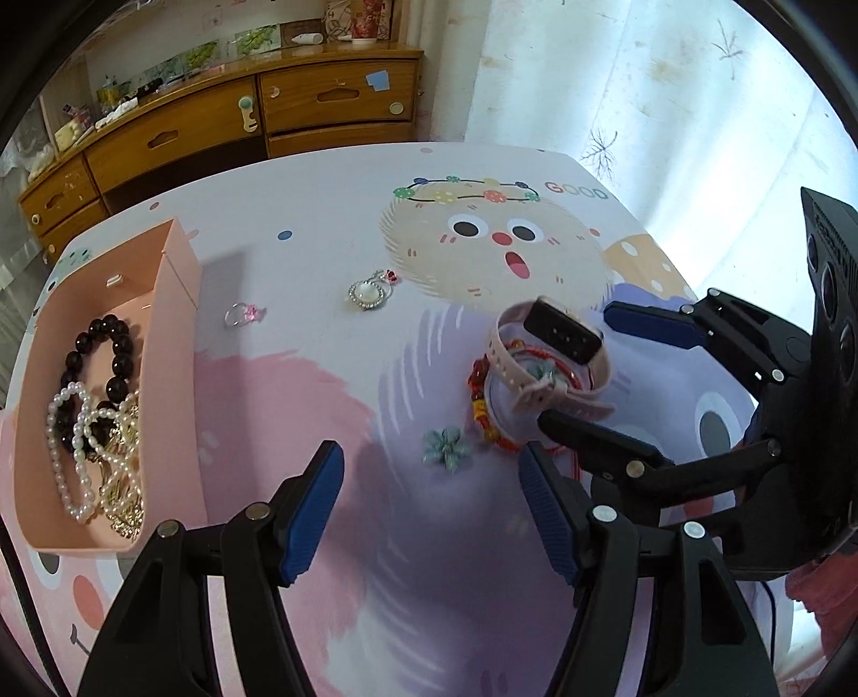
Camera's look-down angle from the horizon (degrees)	57 deg
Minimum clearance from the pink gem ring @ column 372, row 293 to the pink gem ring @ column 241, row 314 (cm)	5 centimetres
